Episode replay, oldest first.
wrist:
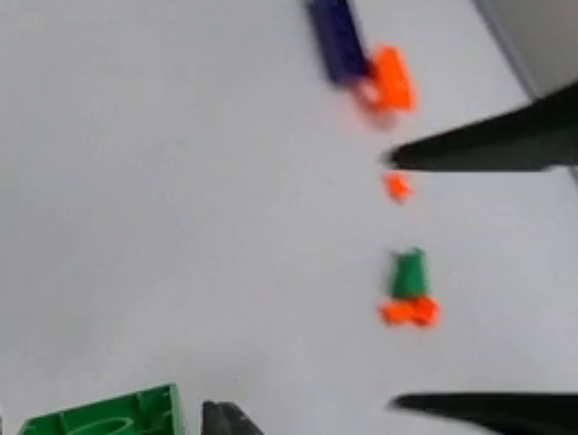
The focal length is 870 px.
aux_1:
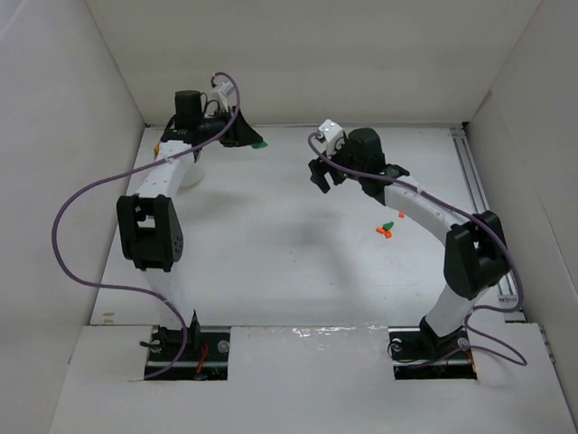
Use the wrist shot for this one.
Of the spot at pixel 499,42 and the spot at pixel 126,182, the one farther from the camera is the spot at pixel 499,42.
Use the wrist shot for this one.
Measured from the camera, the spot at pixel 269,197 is 0.52 meters away.
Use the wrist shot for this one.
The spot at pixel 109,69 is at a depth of 0.46 meters.
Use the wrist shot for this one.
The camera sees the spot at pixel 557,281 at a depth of 0.73 meters.
